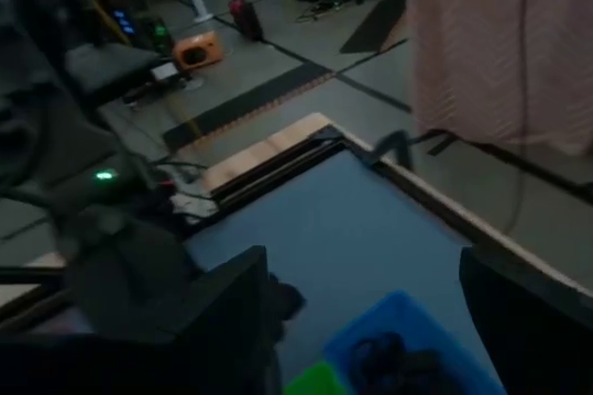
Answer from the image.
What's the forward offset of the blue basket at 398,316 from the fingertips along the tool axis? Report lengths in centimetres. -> 25.1 centimetres
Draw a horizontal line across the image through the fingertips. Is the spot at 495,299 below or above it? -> below
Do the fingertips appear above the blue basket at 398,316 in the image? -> yes
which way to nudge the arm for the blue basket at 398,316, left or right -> right
